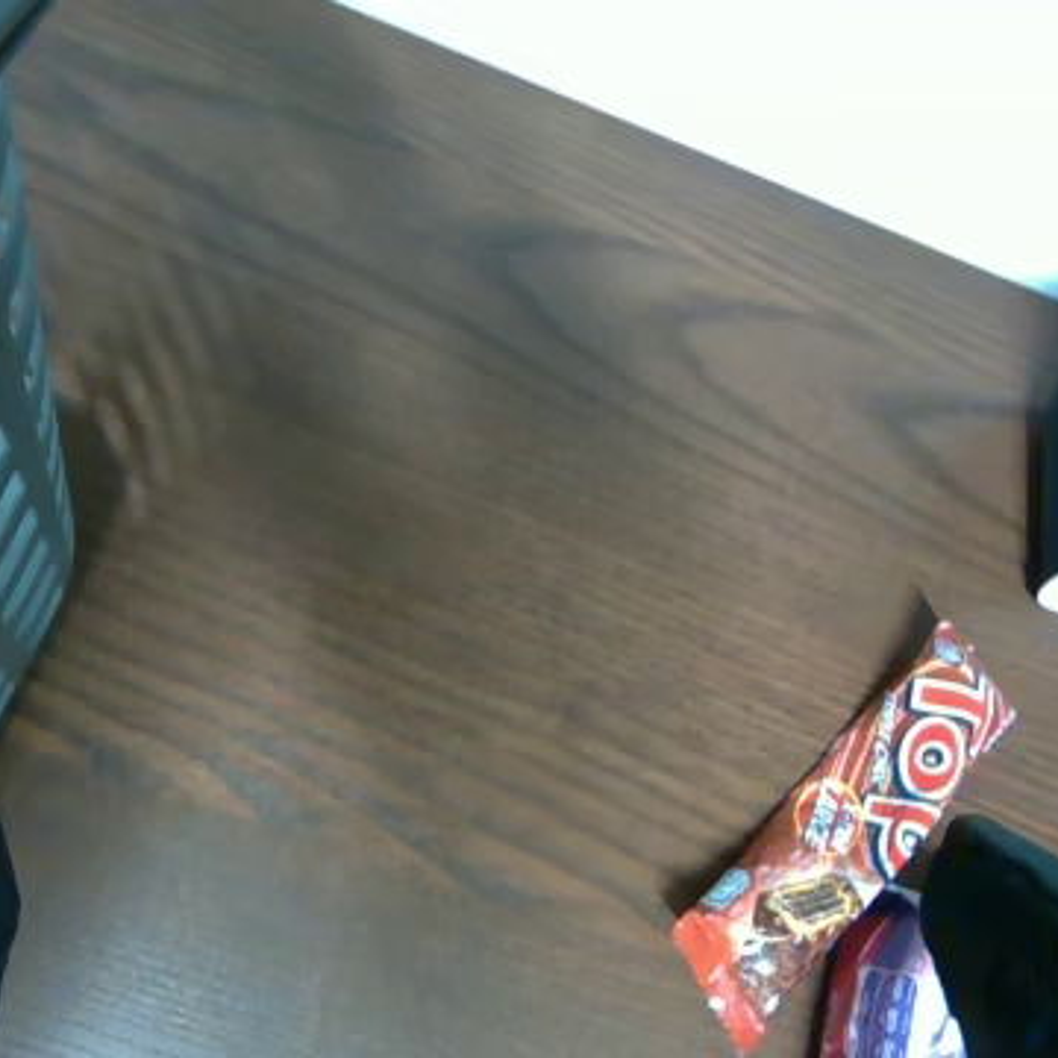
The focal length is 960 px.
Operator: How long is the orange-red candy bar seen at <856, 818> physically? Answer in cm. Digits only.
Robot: 16.3
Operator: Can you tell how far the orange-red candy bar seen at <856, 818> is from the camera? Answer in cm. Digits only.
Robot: 34.7
